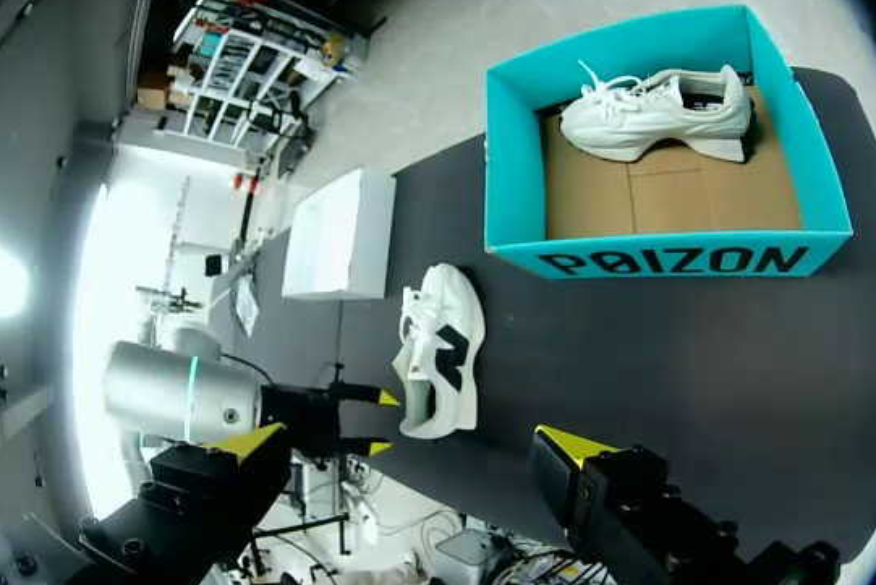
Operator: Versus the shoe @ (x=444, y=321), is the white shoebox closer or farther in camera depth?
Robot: farther
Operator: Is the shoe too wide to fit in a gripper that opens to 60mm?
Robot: yep
